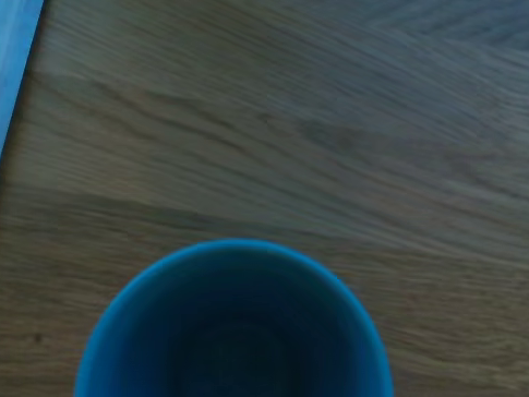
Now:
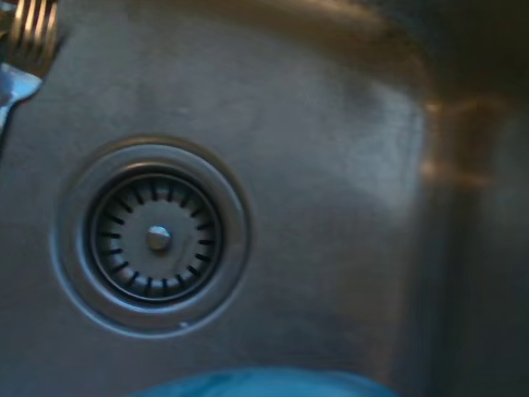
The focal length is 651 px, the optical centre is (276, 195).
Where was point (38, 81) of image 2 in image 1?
out of view
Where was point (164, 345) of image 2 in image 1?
out of view
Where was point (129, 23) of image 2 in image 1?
out of view
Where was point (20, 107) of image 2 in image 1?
out of view
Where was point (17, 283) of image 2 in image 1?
out of view
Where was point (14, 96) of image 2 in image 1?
out of view
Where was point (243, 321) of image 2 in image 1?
out of view
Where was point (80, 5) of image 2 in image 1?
out of view
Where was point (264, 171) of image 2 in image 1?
out of view
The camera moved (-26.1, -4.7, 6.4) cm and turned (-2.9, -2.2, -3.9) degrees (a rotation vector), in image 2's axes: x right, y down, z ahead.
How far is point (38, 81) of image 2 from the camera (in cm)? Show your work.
In image 1: out of view, so can't triangulate
Estimated depth ≈ 41.3 cm
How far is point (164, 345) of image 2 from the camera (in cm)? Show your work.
In image 1: out of view, so can't triangulate
Estimated depth ≈ 39.6 cm
